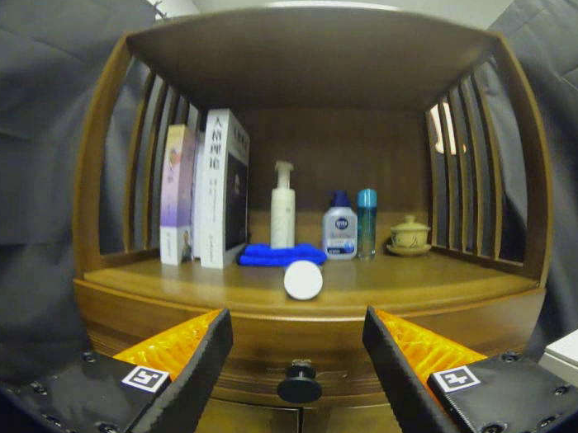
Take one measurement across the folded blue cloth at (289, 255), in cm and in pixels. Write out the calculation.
Actual size ≈ 14.0 cm
Edges: (239, 255), (327, 255)
Size in the image = 327 − 239 = 88 px
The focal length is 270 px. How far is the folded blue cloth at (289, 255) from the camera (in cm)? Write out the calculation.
Depth = focal length × actual size ÷ size in the image = 270 × 14.0 ÷ 88 = 43.0 cm
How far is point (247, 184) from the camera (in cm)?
54.2
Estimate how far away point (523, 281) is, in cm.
23.4
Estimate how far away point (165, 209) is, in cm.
37.1
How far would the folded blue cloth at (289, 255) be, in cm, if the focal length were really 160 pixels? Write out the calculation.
Depth = focal length × actual size ÷ size in the image = 160 × 14.0 ÷ 88 = 25.5 cm
